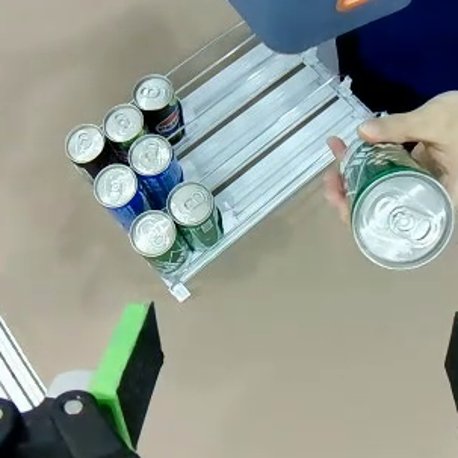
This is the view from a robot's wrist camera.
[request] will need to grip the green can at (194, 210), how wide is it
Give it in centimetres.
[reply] 5 centimetres
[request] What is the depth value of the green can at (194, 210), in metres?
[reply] 0.59 metres
